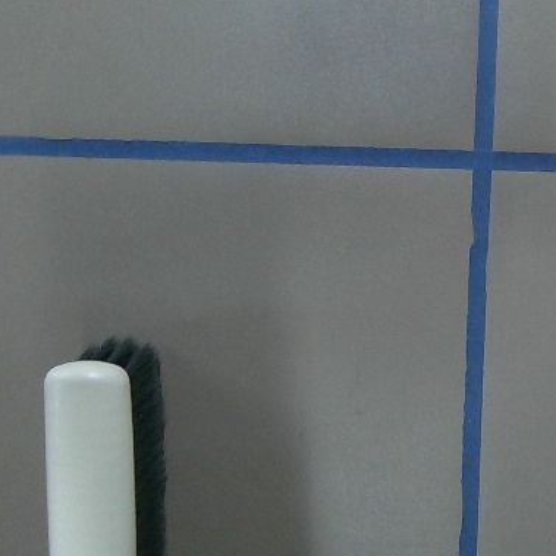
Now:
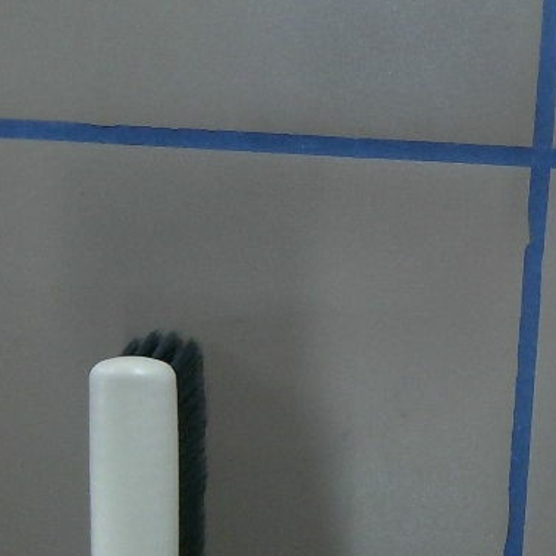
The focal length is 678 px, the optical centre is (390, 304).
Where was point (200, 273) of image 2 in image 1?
[155, 280]
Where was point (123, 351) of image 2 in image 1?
[81, 356]
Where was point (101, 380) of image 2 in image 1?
[56, 384]
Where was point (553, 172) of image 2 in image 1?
[494, 174]
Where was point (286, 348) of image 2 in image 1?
[242, 350]
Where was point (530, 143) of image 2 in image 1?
[471, 147]
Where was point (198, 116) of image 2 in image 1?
[150, 128]
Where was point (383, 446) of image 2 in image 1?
[339, 444]
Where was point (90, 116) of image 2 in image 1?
[45, 130]
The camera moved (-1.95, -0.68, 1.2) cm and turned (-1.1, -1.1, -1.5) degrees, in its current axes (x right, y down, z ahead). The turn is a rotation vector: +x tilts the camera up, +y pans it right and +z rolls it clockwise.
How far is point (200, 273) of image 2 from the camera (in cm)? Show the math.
Match in image 1: (155, 280)
Lens distortion: small
With the camera's turn undone = (155, 280) rotated by (1.1, 1.1, 1.5) degrees = (170, 261)
Disparity in x = 170 - 200 = -30 px
Pixels from centre = 170 - 390 = -220 px
Depth = (focal length * move right - pixels from centre * move ahead) / disparity = (678 * (-1.95) - (-220) * 1.2) / (-30) = (-1322.1 - (-264)) / (-30) = -1058.1 / (-30) = 35.3 cm
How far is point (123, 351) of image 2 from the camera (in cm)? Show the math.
Match in image 1: (81, 356)
Lens distortion: small
With the camera's turn undone = (81, 356) rotated by (1.1, 1.1, 1.5) degrees = (96, 335)
Disparity in x = 96 - 123 = -27 px
Pixels from centre = 96 - 390 = -294 px
Depth = (focal length * move right - pixels from centre * move ahead) / disparity = (678 * (-1.95) - (-294) * 1.2) / (-27) = (-1322.1 - (-352.8)) / (-27) = -969.3 / (-27) = 35.9 cm
